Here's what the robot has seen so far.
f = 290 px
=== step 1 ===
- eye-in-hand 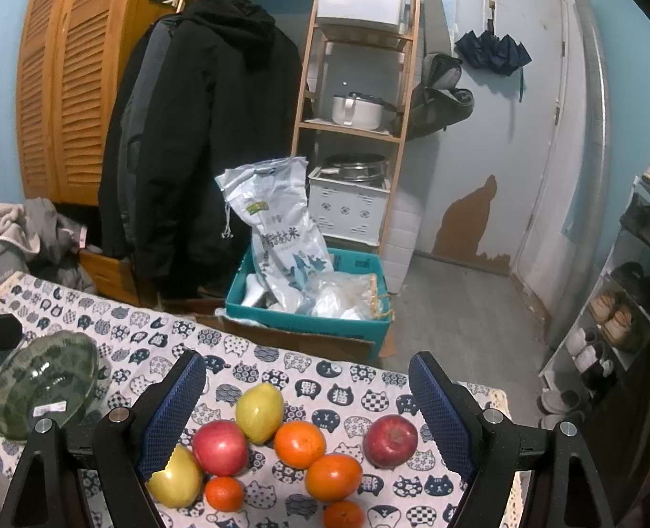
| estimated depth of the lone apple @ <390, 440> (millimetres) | 306 |
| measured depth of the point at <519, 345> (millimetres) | 1103 |
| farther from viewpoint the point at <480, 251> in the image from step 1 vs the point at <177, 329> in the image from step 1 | point at <480, 251> in the image from step 1 |
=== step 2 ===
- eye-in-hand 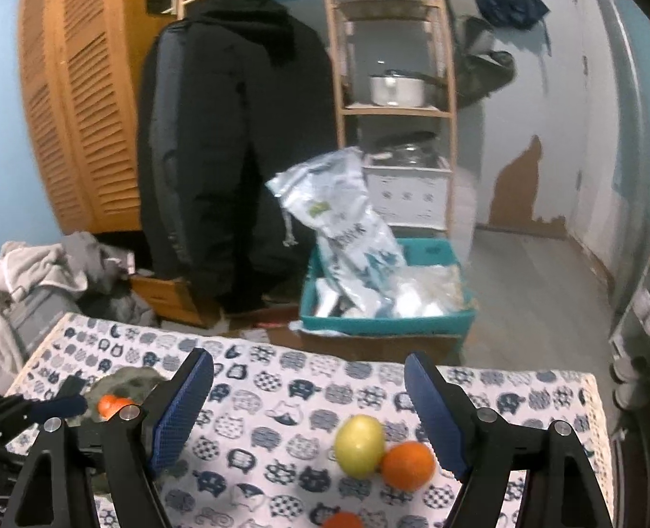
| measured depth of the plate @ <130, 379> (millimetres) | 430 |
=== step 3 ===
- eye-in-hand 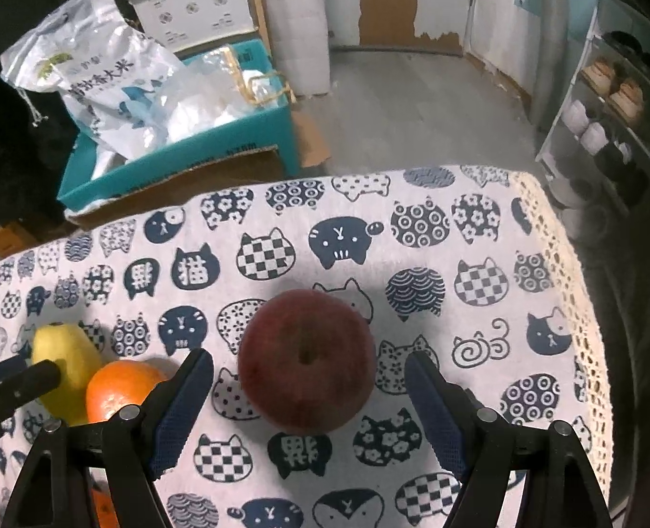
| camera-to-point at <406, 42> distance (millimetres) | 1127 |
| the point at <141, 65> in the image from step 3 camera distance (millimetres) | 335 |
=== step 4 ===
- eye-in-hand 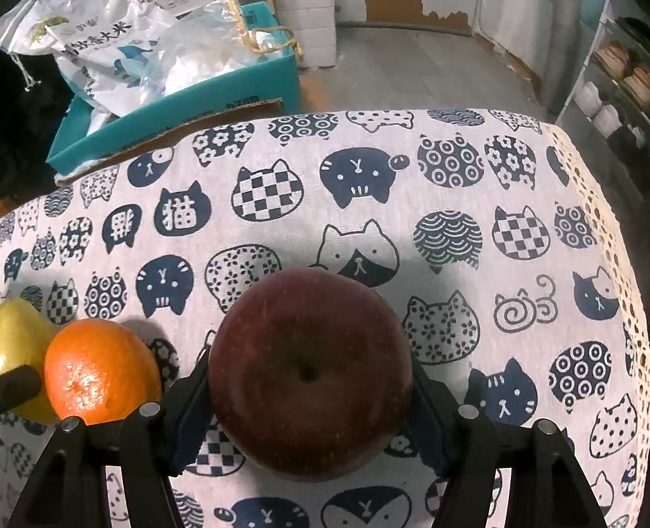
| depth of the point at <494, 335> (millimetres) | 129 |
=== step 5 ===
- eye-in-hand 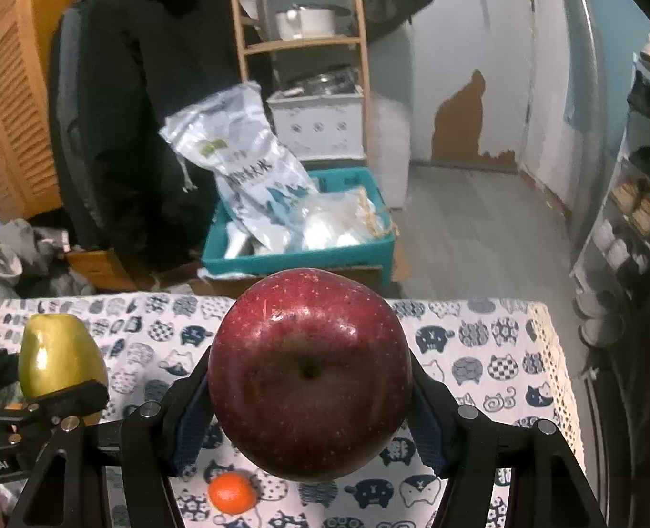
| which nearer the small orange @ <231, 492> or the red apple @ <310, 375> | red apple |
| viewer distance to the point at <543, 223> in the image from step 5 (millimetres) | 1107 |
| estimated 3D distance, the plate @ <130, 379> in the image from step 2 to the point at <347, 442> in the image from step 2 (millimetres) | 412 |
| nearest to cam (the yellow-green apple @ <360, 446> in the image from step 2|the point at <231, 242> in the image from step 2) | yellow-green apple @ <360, 446> in the image from step 2 |
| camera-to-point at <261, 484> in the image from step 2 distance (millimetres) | 284 |
